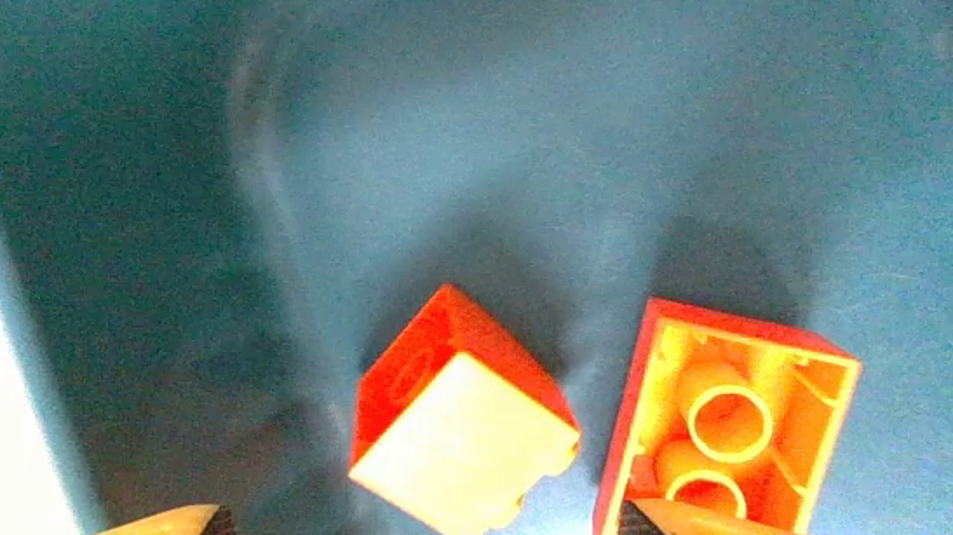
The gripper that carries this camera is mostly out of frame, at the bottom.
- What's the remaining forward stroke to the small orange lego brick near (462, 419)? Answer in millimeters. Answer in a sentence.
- Depth-wise, along the approach, the small orange lego brick near (462, 419) lies in front of the fingers by 29 mm.
